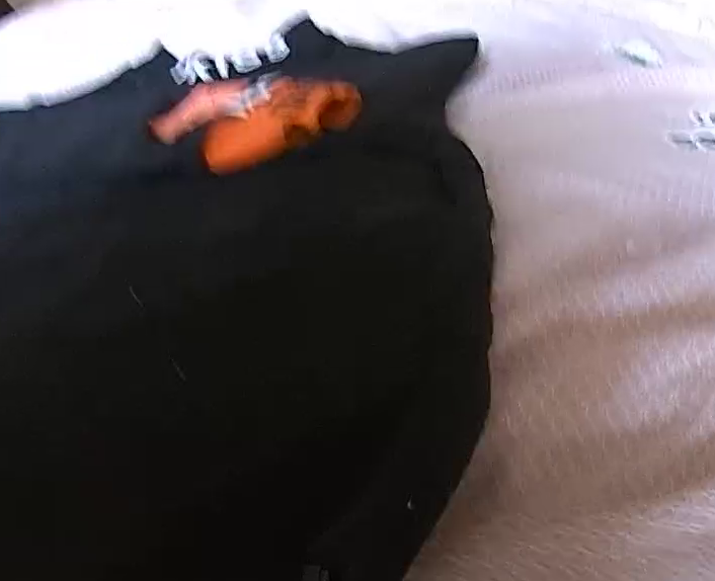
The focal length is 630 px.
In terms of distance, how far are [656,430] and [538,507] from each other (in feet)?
0.133

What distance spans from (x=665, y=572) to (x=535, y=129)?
0.261 metres

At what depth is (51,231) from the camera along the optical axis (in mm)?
307

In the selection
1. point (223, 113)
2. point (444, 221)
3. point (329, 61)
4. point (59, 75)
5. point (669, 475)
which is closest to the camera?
point (669, 475)

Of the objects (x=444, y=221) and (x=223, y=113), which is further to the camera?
(x=223, y=113)

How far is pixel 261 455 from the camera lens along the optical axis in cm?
16.0

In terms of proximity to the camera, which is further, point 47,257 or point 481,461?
point 47,257

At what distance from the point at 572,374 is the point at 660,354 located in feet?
0.092

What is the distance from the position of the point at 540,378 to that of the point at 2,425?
7.02 inches

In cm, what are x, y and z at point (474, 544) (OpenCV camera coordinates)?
(2.8, 5.8, 13.4)

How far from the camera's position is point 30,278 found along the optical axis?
26.9 centimetres

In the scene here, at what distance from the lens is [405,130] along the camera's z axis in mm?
315

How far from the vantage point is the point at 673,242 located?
22.6cm

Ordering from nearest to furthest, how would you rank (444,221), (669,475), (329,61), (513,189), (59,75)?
(669,475)
(444,221)
(513,189)
(329,61)
(59,75)

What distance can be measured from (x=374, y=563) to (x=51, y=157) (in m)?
0.377

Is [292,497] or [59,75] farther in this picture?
[59,75]

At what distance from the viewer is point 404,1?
1.922 ft

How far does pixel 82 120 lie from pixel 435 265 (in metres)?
0.345

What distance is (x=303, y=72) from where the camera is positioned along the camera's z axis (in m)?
0.418

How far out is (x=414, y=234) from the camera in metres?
0.224

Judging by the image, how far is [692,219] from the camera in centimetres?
24.6

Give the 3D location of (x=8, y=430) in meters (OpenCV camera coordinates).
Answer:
(-0.121, 0.043, 0.188)

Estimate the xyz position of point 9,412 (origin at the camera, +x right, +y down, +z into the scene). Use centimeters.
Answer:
(-12.4, 3.8, 19.4)
